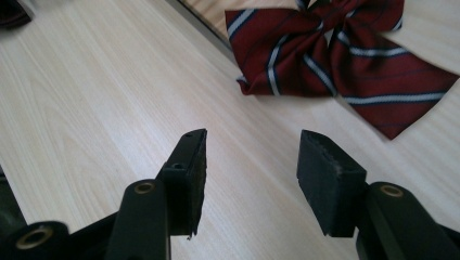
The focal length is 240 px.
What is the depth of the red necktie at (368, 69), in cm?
16.5
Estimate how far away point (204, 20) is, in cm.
20.3
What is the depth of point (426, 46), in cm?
16.9
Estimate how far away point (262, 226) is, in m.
0.167
